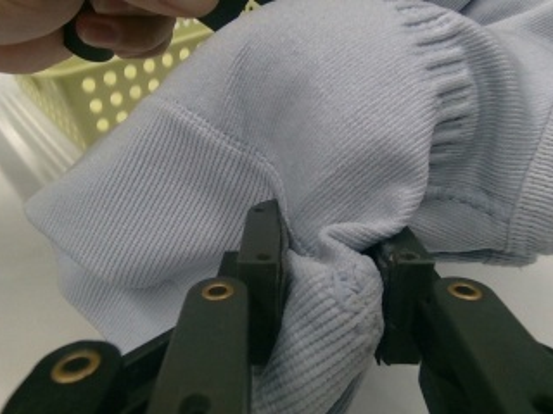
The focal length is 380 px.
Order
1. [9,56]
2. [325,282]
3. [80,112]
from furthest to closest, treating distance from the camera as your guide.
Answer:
[80,112], [9,56], [325,282]

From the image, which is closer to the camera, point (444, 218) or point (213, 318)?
point (213, 318)

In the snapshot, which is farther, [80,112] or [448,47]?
[80,112]

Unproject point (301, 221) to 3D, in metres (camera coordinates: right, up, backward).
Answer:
(0.006, -0.003, -0.088)

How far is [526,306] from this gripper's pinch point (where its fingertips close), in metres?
0.166

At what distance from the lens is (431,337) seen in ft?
0.219

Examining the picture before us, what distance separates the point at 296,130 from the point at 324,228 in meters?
0.024

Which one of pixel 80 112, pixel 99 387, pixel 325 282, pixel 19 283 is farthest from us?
pixel 80 112

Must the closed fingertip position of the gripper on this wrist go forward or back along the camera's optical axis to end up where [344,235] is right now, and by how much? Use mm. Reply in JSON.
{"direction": "back", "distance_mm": 30}

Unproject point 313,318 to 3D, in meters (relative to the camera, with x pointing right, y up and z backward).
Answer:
(0.007, -0.022, -0.072)

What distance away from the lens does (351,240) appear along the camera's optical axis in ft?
0.268

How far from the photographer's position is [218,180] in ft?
0.313

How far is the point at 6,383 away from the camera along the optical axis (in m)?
0.179

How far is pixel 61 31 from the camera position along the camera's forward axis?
0.510ft

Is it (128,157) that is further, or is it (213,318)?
(128,157)

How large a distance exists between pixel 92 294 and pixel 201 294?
49mm

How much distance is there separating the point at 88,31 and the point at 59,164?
0.195m

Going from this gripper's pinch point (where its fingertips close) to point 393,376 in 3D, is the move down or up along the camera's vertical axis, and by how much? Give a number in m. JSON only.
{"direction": "down", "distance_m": 0.075}

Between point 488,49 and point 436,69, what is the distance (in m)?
0.013

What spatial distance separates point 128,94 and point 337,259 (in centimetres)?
24.8

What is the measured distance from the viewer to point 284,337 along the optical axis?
2.94 inches

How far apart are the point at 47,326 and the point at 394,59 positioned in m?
0.211

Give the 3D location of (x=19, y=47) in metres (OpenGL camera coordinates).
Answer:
(-0.101, 0.063, -0.149)

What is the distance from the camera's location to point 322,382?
0.070 meters

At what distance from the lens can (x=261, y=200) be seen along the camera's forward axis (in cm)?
9.6

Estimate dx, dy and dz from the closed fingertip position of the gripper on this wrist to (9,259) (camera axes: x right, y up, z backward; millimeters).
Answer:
(-176, -26, -122)

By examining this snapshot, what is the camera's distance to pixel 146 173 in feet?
0.308
